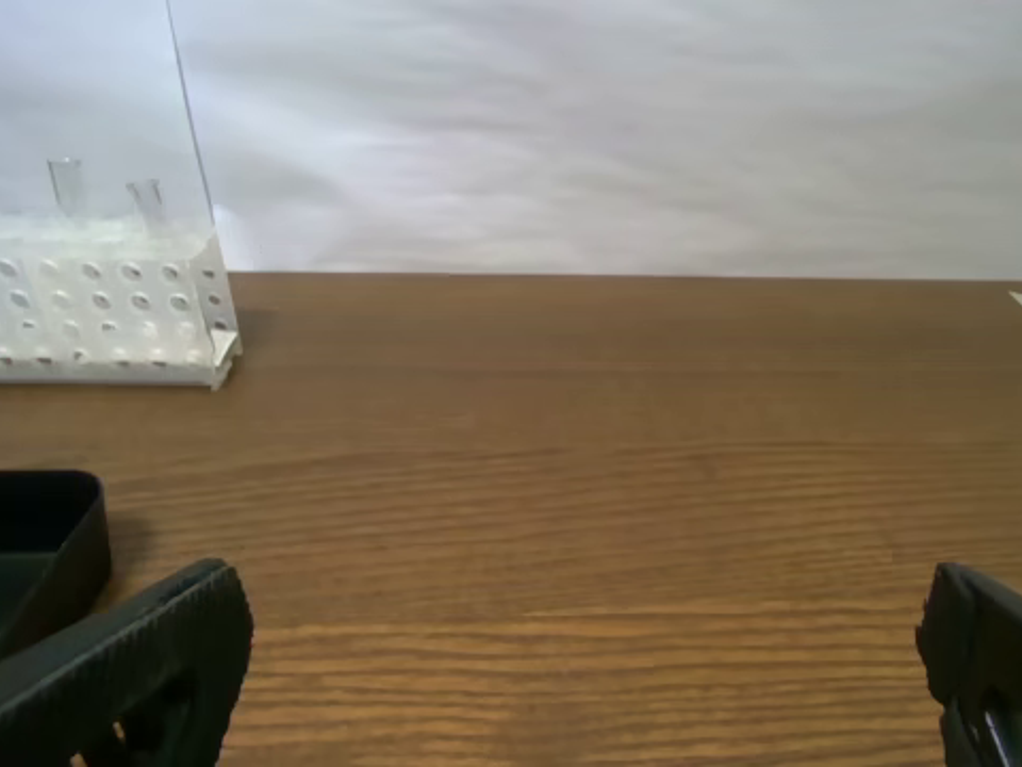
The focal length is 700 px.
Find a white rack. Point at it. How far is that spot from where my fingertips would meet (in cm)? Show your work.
Where the fingertips would meet: at (589, 597), depth ≈ 9.8 cm
White rack: at (47, 299), depth ≈ 39.9 cm
Forward = object depth - fingertip depth = 39.9 - 9.8 = 30.1 cm
Right of the fingertips ≈ -31.3 cm
Down from the fingertips ≈ -8.2 cm
Straight-line distance = √(forward² + right² + down²) = √(30.1² + (-31.3)² + (-8.2)²) = 44.2 cm
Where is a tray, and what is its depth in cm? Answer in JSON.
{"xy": [5, 529], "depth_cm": 30.6}
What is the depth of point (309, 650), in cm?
28.5
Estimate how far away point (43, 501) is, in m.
0.30
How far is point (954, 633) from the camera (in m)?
0.09
